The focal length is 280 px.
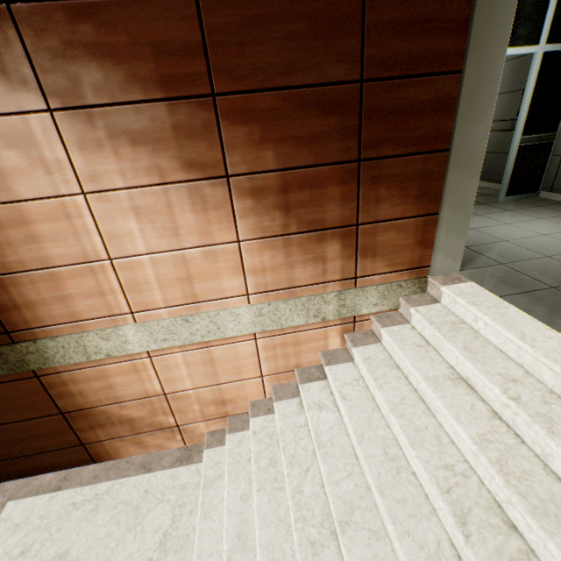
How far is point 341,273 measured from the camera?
2551mm

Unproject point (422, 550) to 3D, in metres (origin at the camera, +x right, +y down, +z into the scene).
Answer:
(0.76, 1.44, 1.49)

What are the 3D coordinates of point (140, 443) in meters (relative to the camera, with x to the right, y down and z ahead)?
(-1.56, 1.83, 3.14)

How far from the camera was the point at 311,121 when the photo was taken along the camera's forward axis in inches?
77.6

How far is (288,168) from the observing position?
82.1 inches

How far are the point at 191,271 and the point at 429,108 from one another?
2.19 metres

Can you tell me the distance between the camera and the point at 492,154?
5.47 meters

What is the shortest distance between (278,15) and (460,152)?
1623mm

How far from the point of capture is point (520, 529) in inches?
54.7

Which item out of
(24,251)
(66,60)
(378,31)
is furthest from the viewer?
(24,251)

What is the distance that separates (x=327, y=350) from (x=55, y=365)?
2.53m

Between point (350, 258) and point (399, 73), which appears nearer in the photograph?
point (399, 73)

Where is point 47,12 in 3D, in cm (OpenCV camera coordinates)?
(-128, -147, 154)

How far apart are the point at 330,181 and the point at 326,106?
1.65 ft

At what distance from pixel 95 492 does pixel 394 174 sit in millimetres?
4192

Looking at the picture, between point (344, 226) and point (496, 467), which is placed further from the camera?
point (344, 226)

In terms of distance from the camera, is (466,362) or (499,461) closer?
(499,461)

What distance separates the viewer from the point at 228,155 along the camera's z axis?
1989 millimetres

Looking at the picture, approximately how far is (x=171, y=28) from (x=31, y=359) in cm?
277

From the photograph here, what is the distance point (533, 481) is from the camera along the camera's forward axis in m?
1.43

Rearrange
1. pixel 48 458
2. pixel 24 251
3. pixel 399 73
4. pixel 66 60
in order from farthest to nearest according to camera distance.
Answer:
pixel 48 458
pixel 24 251
pixel 399 73
pixel 66 60

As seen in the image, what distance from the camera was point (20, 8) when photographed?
4.99ft

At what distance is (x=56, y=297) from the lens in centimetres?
226
